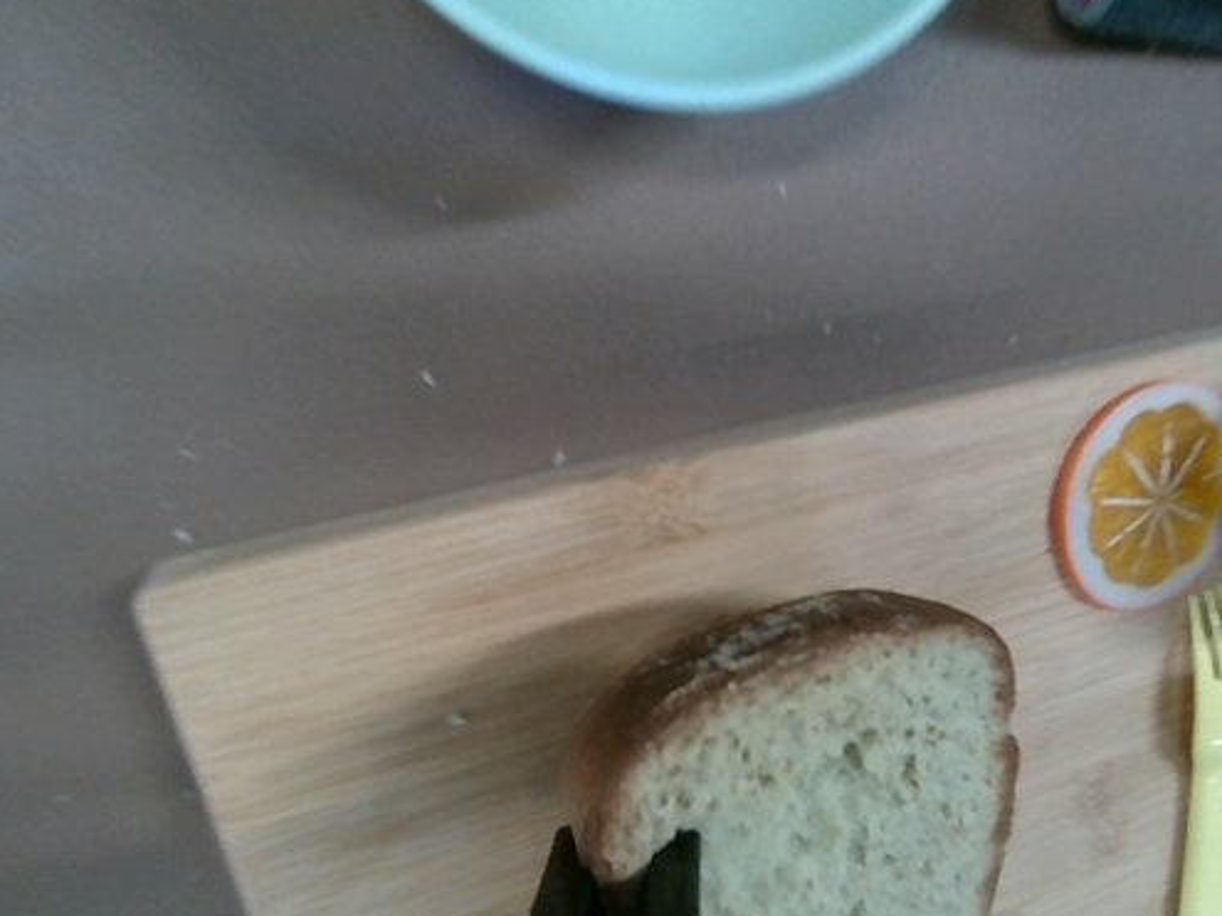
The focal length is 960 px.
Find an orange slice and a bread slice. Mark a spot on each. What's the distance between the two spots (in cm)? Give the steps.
Orange slice: at (1146, 487), depth ≈ 23.3 cm
Bread slice: at (823, 734), depth ≈ 16.4 cm
Gap across the image ≈ 10.0 cm
Depth gap = 23.3 − 16.4 = 6.9 cm
Distance = √(gap across the image² + depth gap²) = √(10.0² + 6.9²) = 12.1 cm
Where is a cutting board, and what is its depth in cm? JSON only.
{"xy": [378, 677], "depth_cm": 18.6}
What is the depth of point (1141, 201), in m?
0.23
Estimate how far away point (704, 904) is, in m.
0.16
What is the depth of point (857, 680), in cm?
16.5
